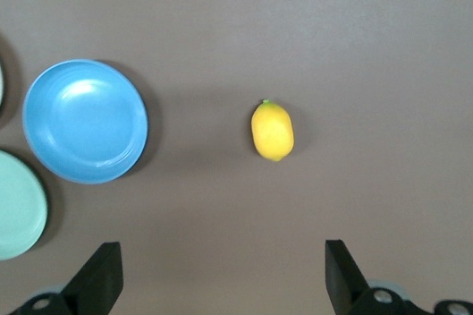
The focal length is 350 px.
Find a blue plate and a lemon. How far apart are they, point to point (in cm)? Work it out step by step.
Blue plate: pixel (85, 117), depth: about 55.9 cm
Lemon: pixel (274, 140), depth: about 49.8 cm
Offset across the image: about 30.3 cm
Depth offset = 55.9 - 49.8 = 6.1 cm
Total distance = sqrt(offset across the image^2 + depth offset^2) = sqrt(30.3^2 + 6.1^2) = 30.9 cm
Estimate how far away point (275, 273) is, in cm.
60.6
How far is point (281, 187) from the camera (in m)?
0.576
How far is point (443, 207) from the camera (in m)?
0.568
